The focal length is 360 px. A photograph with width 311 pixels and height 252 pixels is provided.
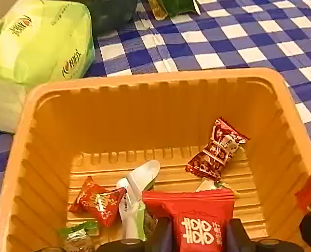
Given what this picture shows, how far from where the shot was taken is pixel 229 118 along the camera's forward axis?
0.307 meters

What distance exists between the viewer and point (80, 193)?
283 mm

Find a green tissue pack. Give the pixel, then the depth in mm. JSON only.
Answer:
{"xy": [26, 46], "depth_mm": 317}

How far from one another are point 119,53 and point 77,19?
0.261ft

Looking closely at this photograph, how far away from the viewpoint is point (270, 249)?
3.83 inches

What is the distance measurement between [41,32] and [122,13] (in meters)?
0.148

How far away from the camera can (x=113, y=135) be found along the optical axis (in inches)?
12.34

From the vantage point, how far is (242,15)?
484 mm

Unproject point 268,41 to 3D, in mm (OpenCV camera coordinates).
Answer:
(143, -112, 442)

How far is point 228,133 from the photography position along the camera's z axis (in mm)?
296

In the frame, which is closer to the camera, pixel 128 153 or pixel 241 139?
pixel 241 139

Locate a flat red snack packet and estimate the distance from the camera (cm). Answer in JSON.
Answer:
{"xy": [197, 234], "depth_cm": 14.4}

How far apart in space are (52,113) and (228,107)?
0.486ft

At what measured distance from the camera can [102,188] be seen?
285 mm

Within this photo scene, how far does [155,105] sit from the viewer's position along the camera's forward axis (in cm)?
29.9

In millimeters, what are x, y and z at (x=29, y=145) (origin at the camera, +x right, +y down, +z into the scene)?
(-94, 14, 257)

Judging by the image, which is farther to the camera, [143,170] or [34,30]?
[34,30]

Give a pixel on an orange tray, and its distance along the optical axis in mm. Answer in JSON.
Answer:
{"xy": [156, 90], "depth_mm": 293}

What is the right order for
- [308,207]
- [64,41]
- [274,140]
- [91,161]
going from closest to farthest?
[308,207], [274,140], [91,161], [64,41]

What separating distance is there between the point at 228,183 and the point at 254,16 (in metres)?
0.293
